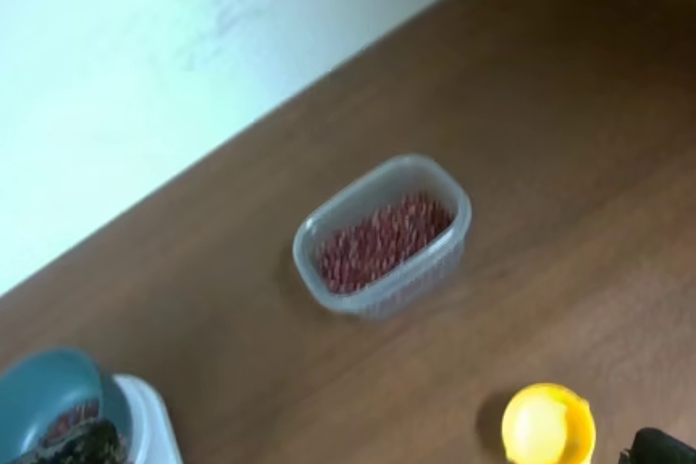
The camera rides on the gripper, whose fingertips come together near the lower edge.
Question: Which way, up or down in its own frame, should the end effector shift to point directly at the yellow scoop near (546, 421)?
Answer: down

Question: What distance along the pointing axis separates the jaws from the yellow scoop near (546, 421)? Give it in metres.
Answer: 0.231m

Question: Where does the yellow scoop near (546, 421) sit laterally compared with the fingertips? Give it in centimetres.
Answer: right 12.3cm

